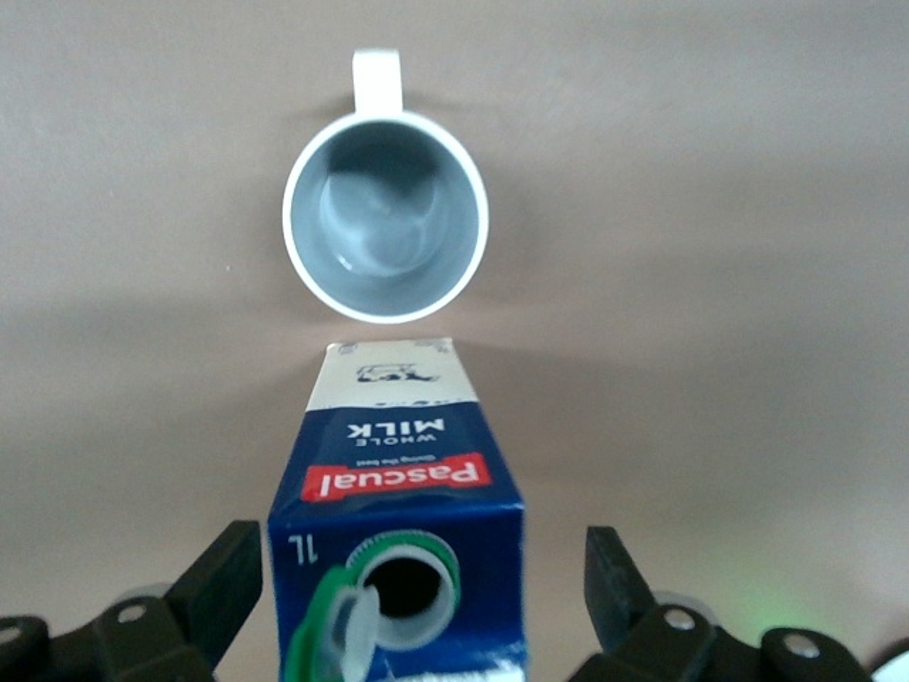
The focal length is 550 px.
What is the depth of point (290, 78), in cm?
28.7
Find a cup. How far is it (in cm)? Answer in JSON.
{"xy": [387, 216], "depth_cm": 31.1}
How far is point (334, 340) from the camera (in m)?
0.328
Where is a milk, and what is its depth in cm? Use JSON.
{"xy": [404, 478], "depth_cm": 15.0}
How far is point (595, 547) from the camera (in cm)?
13.9
